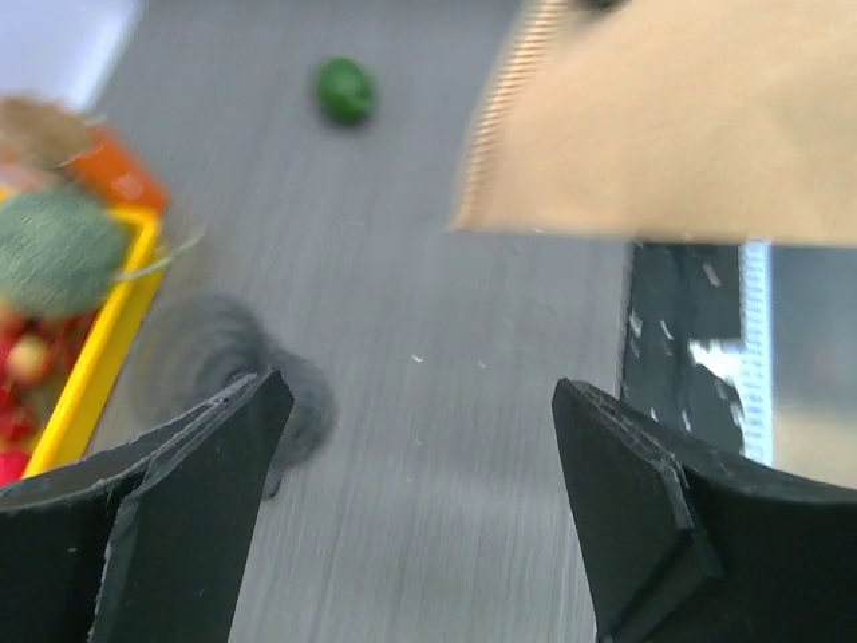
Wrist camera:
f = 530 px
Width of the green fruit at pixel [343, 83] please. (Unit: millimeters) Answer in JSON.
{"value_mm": 66}
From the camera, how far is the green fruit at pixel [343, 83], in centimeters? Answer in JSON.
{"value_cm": 58}
